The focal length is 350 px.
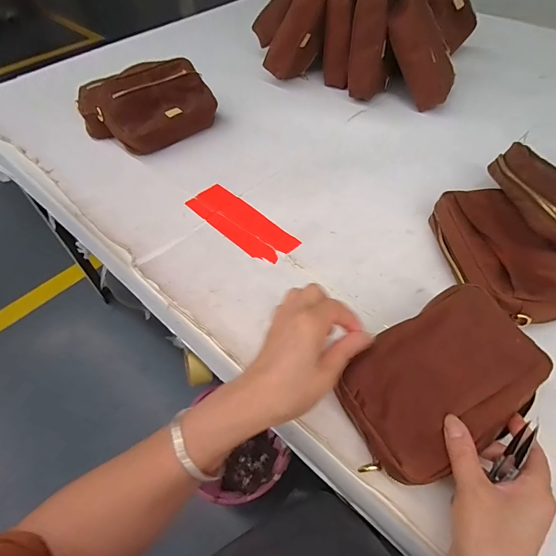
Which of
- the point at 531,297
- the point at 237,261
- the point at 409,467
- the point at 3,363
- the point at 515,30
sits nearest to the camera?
the point at 409,467

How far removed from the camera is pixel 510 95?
0.90m

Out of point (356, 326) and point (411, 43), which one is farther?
point (411, 43)

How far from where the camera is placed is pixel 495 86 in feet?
2.98

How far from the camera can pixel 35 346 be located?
1367 mm

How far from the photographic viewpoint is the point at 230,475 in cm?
100.9

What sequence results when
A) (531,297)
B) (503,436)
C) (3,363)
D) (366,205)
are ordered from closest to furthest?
1. (503,436)
2. (531,297)
3. (366,205)
4. (3,363)

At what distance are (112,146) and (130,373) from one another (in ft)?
3.73

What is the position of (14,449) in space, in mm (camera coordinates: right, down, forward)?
(-1081, 705, 1426)

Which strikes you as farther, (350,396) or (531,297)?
(531,297)

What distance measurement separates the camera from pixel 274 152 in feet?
2.00

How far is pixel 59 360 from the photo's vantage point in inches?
55.54

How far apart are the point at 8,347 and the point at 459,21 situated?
70.29 inches

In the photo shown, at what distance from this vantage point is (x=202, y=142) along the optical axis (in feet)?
2.15

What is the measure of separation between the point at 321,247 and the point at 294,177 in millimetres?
152

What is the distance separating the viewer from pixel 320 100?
2.435 ft

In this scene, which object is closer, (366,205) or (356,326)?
(356,326)

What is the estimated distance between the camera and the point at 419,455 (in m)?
0.29

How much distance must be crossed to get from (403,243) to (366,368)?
24.6 centimetres

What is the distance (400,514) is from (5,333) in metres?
1.54

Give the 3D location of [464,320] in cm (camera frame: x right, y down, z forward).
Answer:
(18.3, 4.1, 34.0)

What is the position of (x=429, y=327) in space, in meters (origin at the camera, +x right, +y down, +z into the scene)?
(0.148, 0.048, 0.338)

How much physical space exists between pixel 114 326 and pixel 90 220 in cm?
100.6
